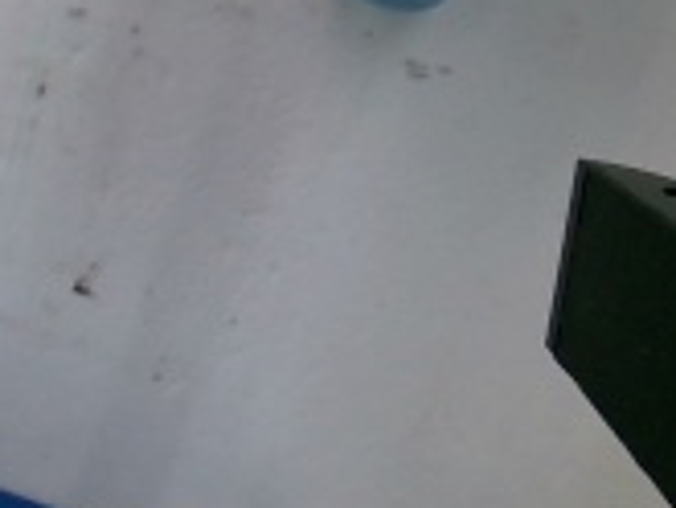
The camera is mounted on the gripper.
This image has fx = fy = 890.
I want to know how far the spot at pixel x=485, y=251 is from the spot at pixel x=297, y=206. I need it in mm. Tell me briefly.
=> Close to 67 mm.
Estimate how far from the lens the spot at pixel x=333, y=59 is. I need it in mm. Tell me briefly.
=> Maybe 322 mm.
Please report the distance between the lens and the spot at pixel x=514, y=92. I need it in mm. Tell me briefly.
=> I'd estimate 325 mm.
